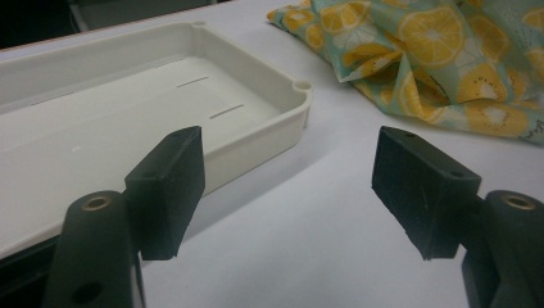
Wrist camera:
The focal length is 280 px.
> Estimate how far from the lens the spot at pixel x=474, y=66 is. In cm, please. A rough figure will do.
Maybe 23 centimetres.
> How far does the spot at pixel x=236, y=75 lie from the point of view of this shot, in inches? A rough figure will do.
11 inches.
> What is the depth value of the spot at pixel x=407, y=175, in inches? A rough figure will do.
Somewhere near 3 inches.
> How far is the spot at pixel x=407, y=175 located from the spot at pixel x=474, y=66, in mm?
203 millimetres or so.
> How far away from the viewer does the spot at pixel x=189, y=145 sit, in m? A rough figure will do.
0.10 metres, roughly.
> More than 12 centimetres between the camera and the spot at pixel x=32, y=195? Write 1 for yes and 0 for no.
1
